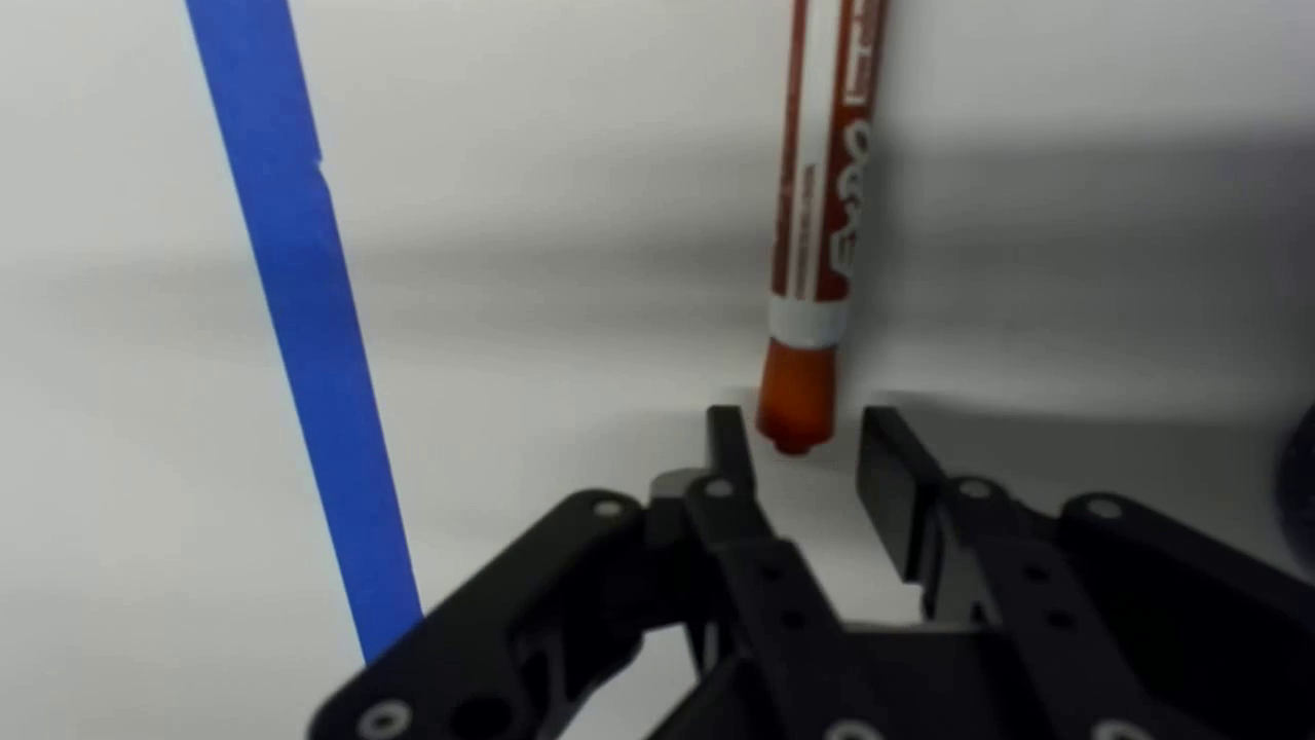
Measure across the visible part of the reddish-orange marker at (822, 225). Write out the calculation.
True size ≈ 1.7 cm
Edges: (775, 220), (860, 230)
Apparent size = √((860 − 775)² + (230 − 220)²) = 86 px
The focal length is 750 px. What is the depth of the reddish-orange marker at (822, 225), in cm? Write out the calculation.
Depth = focal length × true size / apparent size = 750 × 1.7 / 86 = 14.8 cm
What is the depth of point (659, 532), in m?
0.123
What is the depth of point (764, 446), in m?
0.194
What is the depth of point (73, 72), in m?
0.169
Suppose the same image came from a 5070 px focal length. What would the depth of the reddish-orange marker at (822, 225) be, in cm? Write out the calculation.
Depth = focal length × true size / apparent size = 5070 × 1.7 / 86 = 100.2 cm
